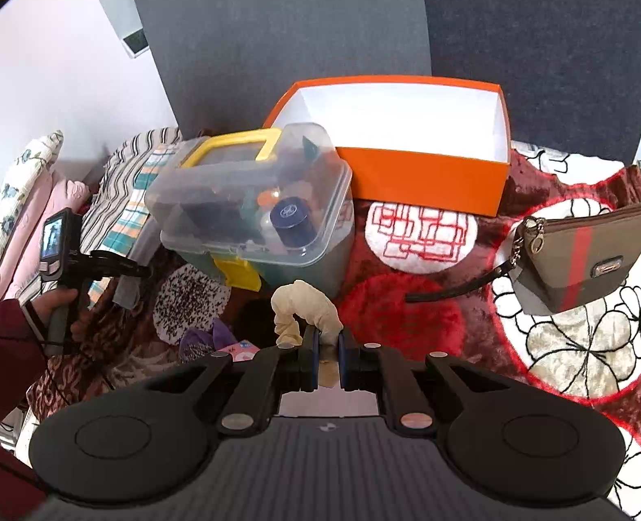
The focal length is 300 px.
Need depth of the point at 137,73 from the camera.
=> 595 mm.
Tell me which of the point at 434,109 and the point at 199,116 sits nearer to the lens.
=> The point at 434,109.
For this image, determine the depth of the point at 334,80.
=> 427 mm.
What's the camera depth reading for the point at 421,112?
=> 420 mm.
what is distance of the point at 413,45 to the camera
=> 358 mm.
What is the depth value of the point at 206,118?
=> 622 mm.
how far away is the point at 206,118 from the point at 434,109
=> 501 mm.
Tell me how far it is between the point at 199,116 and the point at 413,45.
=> 499 mm.
